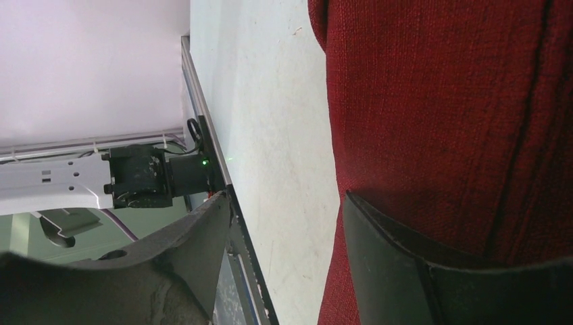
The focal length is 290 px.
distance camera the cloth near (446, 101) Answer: The depth is 0.092 m.
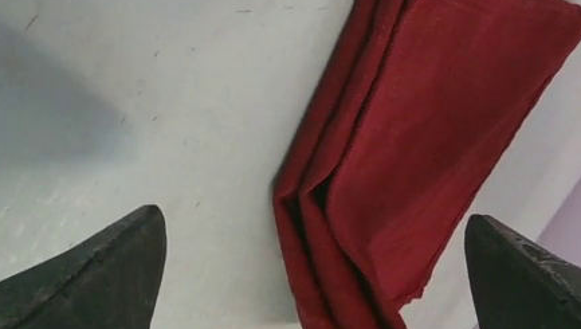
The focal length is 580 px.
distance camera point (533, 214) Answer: The depth is 0.737 m.
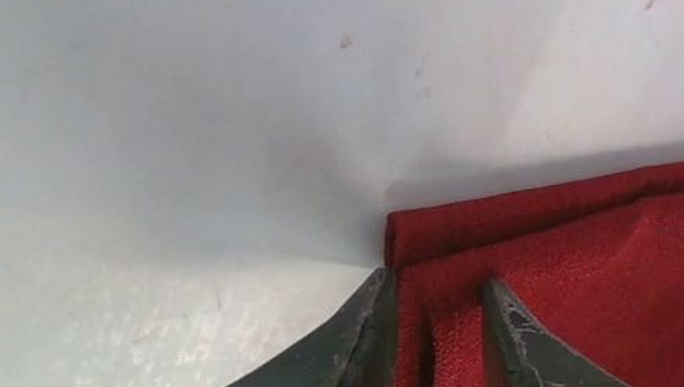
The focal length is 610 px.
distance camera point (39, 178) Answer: The depth is 0.121 m.
